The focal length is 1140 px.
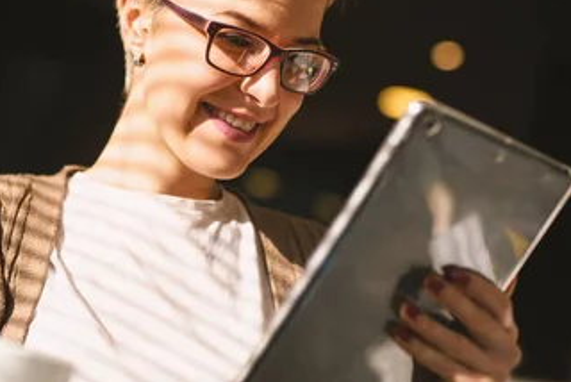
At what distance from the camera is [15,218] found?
59.3 inches

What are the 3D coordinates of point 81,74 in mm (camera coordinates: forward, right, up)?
(2673, -484, 277)

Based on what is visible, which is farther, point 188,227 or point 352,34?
point 352,34

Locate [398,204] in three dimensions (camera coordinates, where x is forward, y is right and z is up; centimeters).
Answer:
(97, 9, -1)

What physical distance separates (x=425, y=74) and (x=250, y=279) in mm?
2093

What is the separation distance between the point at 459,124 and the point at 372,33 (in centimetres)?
238

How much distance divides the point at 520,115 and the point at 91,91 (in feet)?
5.94

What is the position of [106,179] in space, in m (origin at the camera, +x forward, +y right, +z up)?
(1.65, -0.26, 0.02)

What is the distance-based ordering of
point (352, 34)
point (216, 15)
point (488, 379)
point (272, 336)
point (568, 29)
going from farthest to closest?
point (568, 29) → point (352, 34) → point (216, 15) → point (488, 379) → point (272, 336)

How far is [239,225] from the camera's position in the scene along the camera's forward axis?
168 cm

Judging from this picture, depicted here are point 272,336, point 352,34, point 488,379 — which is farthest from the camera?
point 352,34

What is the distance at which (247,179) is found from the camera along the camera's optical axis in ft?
9.42

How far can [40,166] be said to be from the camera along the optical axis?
2628 millimetres

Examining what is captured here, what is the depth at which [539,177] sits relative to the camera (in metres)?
1.08

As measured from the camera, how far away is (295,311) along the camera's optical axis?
0.93 m

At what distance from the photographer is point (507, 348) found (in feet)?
3.57

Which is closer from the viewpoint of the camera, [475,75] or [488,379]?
[488,379]

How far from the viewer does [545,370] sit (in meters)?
4.28

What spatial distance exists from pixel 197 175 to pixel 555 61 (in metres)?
2.71

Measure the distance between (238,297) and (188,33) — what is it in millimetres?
377

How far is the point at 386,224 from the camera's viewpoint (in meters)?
0.97

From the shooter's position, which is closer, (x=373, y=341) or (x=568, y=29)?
(x=373, y=341)

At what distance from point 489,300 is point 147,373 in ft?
1.88
